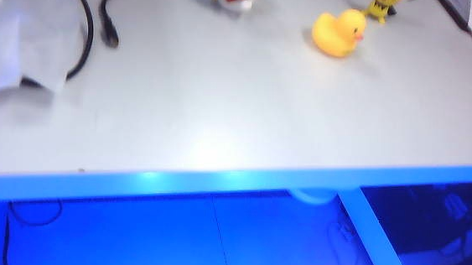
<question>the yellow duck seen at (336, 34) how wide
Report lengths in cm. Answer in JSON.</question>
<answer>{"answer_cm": 4.9}</answer>
